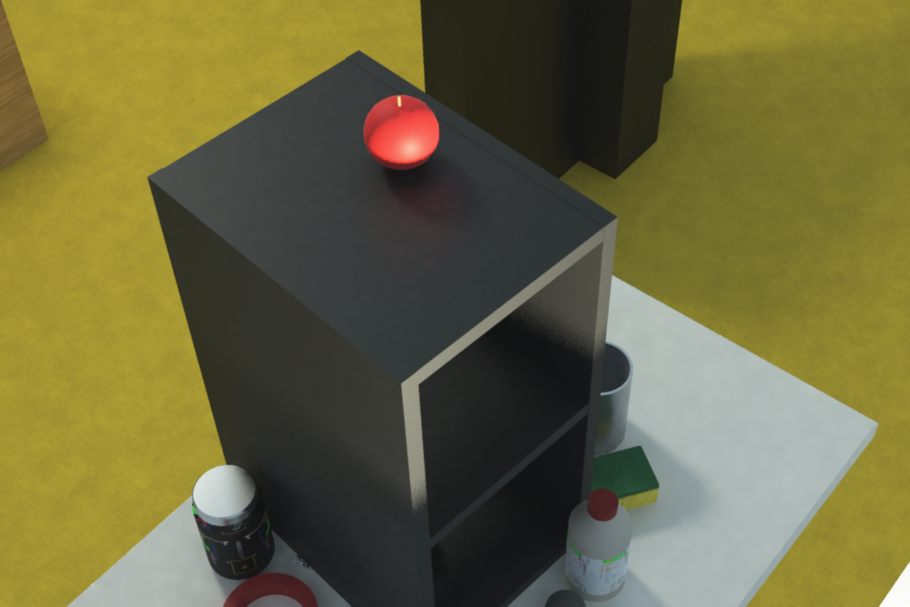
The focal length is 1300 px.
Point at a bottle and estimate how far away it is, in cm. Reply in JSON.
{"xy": [598, 546], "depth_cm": 127.8}
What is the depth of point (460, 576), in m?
1.359
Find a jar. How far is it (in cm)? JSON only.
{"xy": [232, 522], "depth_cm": 129.7}
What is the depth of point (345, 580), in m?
1.320
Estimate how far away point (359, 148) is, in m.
1.110
